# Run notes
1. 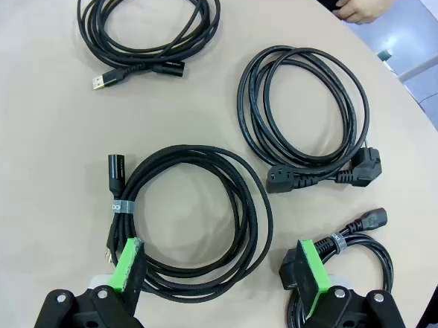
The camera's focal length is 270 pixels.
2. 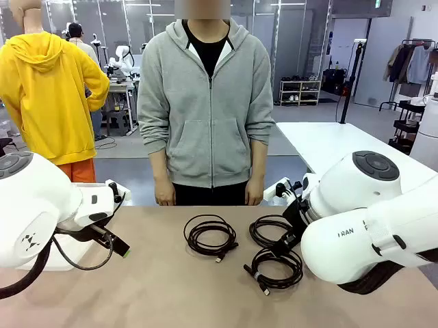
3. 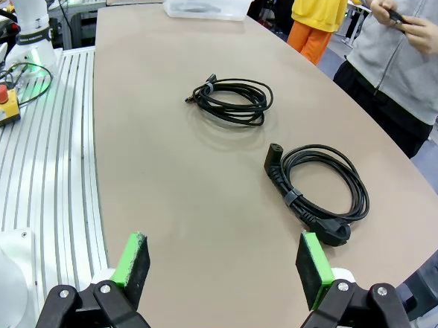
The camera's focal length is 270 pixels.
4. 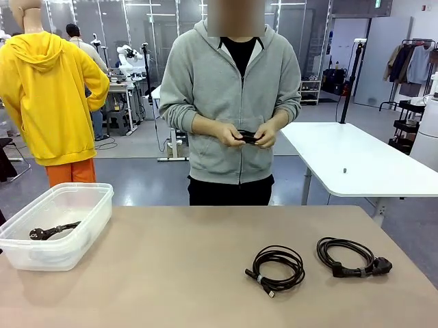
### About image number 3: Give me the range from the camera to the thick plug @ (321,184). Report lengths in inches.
15.2

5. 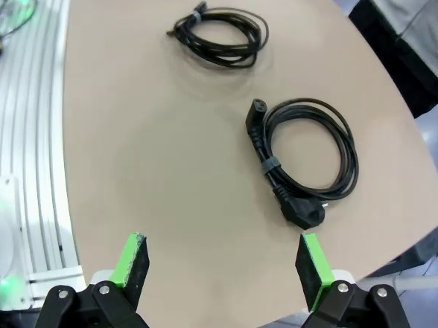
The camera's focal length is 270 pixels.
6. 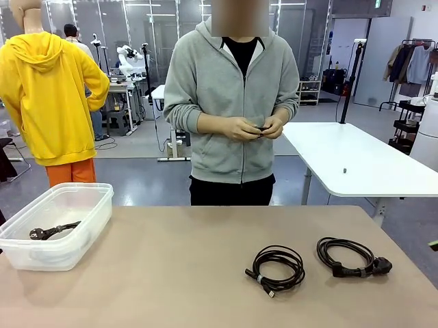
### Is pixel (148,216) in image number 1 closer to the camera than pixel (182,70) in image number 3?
yes

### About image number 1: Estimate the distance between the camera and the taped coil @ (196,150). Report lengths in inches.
9.2

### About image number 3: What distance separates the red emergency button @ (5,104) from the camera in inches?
21.3

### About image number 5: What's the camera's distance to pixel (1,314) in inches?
11.9

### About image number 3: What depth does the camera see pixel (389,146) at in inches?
19.8

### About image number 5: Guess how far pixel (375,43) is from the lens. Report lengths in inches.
24.9

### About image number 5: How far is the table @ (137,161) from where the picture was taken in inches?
11.9

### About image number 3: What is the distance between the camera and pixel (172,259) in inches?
10.8

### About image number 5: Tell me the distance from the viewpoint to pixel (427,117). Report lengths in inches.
70.4

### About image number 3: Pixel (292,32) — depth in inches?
72.8

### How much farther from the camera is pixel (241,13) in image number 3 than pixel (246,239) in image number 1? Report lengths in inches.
25.1

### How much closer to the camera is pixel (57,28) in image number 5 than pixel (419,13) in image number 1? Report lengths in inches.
47.2

